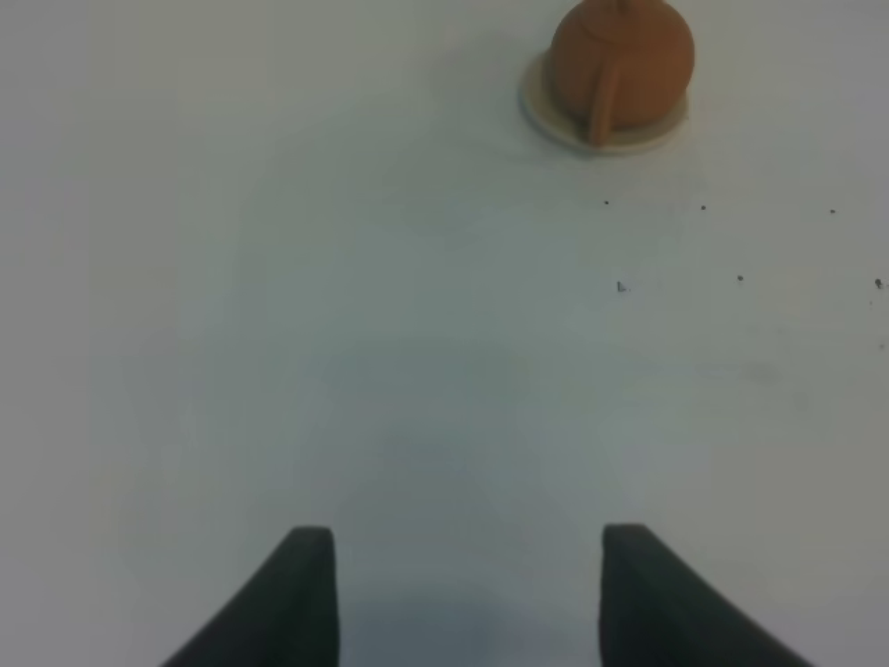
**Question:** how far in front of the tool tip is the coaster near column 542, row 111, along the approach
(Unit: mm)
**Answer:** About 421 mm.

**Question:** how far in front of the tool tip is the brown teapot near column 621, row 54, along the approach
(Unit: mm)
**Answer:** About 383 mm.

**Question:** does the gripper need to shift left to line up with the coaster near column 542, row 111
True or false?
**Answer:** False.

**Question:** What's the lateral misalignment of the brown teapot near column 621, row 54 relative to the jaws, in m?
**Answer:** 0.091 m to the right.

